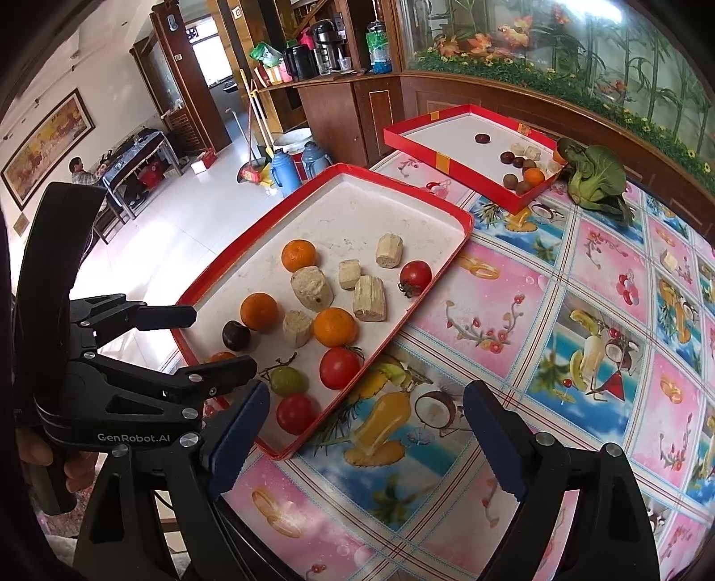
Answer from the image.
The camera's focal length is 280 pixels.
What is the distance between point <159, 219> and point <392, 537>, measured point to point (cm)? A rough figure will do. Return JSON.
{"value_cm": 304}
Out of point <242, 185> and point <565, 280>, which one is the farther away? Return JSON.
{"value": "point <242, 185>"}
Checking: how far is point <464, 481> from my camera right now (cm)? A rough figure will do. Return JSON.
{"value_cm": 17}
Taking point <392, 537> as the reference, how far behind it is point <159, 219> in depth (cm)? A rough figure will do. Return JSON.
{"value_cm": 195}
